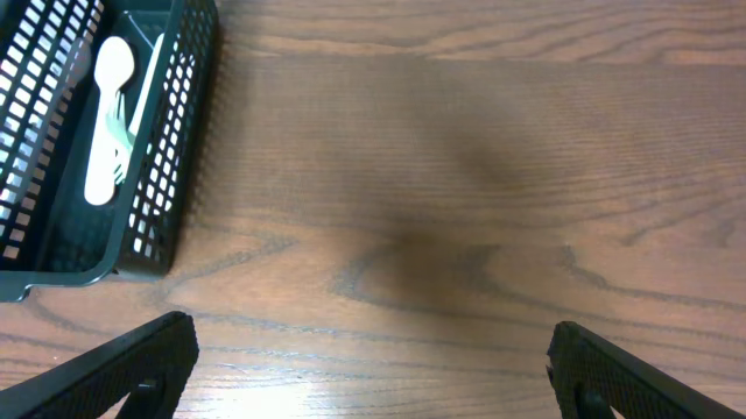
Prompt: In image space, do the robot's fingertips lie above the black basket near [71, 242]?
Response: no

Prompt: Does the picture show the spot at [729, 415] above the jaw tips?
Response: no

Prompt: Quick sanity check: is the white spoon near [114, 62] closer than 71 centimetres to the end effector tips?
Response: yes

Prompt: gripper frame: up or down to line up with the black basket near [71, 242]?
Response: down

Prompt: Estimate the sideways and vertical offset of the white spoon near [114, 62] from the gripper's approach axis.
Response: left: 22.9 centimetres and up: 5.1 centimetres

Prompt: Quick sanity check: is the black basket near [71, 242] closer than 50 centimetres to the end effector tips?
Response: yes

